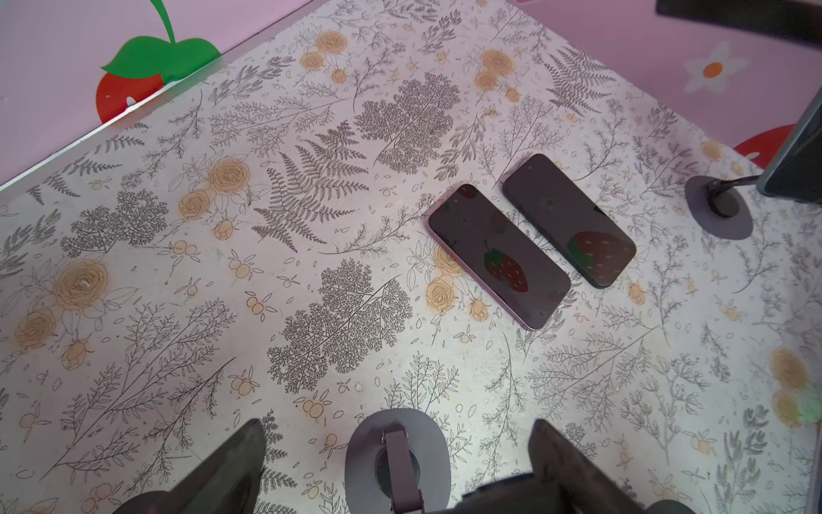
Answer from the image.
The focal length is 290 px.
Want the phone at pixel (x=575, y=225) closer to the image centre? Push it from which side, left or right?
right

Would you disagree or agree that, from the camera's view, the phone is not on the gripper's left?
agree

